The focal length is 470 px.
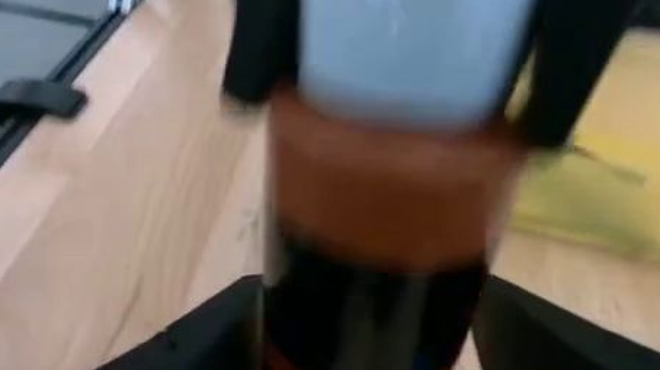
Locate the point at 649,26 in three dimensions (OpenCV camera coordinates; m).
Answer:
(0.292, -0.144, 0.442)

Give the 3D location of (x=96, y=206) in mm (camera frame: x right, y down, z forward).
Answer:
(-132, 12, 261)

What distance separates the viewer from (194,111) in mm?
321

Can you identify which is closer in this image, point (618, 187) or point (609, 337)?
point (609, 337)

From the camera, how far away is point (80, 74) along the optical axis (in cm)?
33.7

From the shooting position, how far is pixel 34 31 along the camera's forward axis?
5.615 ft

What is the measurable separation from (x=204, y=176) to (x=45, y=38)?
1777 mm

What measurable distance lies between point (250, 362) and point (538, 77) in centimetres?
6.9

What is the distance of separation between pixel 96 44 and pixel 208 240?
208 mm

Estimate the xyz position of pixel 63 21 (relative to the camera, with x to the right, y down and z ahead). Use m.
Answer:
(-1.003, -0.615, 1.768)

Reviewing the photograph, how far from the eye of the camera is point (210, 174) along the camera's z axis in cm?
28.4

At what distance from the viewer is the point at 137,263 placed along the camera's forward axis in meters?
0.24

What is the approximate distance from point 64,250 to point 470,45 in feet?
0.82

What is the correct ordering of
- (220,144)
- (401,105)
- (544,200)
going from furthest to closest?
(220,144), (544,200), (401,105)

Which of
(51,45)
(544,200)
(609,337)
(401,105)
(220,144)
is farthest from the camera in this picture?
(51,45)

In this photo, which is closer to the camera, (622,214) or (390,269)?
(390,269)

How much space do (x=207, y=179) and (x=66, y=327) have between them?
0.11 meters

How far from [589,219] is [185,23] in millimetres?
329

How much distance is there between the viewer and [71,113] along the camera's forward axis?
0.31 m

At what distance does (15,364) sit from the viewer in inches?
7.89

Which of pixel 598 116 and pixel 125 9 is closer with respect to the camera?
pixel 598 116

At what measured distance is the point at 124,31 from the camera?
0.38 metres

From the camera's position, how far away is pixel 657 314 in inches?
9.68
